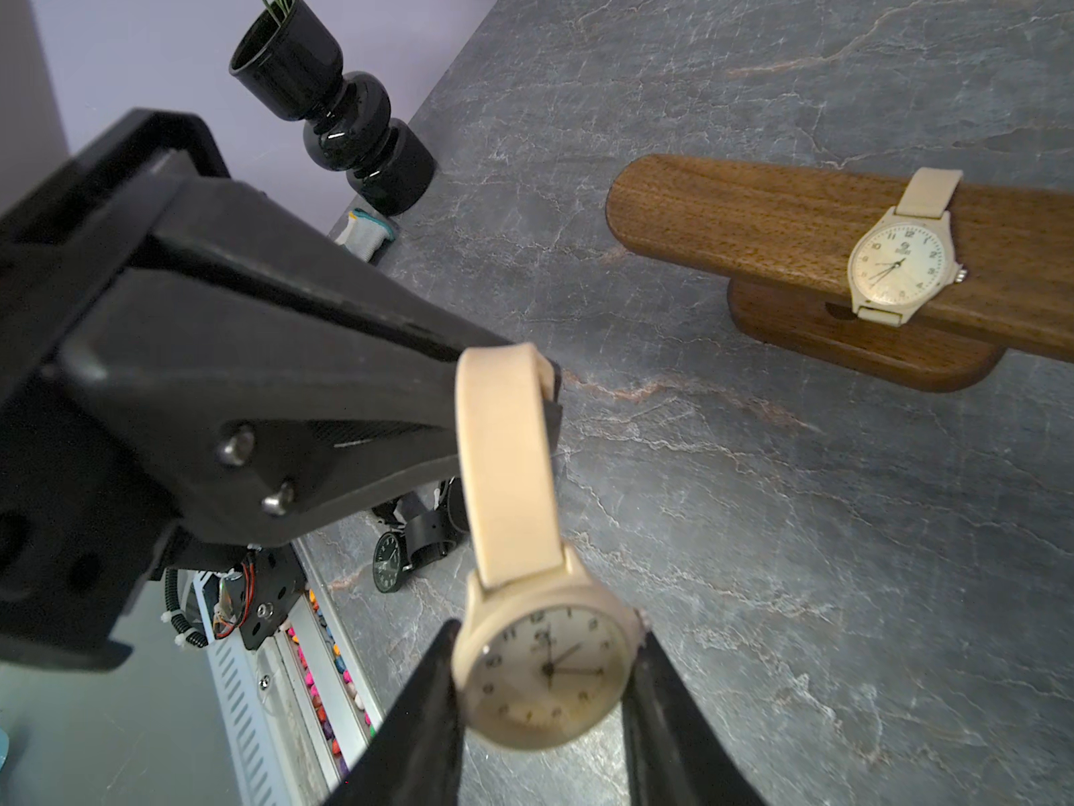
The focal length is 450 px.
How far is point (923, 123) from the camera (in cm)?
27.2
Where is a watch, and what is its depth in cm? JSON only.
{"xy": [547, 642], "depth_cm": 7.3}
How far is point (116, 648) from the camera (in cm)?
8.5
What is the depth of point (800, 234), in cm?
19.6
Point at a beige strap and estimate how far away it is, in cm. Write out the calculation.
Location: (503, 376)
Edge pixels: (461, 468), (550, 464)
Span in the image = √((550 − 461)² + (468 − 464)²) = 89 px
Actual span ≈ 1.5 cm
Distance = focal length × actual span / span in the image = 450 × 1.5 / 89 = 7.6 cm
